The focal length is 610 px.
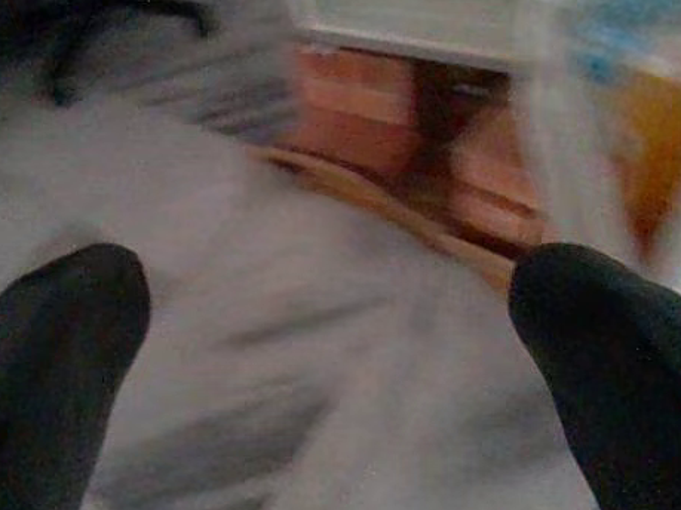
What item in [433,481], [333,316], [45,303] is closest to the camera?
[45,303]

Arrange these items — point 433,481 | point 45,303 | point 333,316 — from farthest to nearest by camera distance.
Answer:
point 333,316 → point 433,481 → point 45,303

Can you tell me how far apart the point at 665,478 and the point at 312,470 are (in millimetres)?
712

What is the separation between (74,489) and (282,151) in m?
0.906

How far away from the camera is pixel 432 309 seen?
83.6 cm

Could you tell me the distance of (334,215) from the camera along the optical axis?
94.4 centimetres

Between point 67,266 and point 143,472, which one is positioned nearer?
point 67,266

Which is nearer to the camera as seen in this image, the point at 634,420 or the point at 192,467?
the point at 634,420

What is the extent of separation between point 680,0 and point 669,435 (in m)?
0.501

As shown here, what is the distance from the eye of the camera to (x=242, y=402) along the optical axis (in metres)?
0.803

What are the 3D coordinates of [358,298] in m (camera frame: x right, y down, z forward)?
(0.023, 0.062, 0.861)

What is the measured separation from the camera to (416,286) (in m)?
0.858

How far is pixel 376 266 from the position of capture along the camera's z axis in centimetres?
88.4

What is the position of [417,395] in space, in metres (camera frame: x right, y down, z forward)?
(0.094, 0.176, 0.772)

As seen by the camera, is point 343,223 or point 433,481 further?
point 343,223

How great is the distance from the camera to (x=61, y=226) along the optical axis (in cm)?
104.2

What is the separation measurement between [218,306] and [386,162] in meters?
0.327

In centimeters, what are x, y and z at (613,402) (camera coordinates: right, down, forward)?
(3.4, 1.9, 7.9)

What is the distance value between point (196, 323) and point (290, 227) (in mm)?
206

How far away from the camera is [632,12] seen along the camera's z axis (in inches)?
18.84

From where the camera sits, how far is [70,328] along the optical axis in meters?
0.071

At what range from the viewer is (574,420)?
0.090 metres

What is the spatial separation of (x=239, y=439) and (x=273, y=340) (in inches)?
5.60
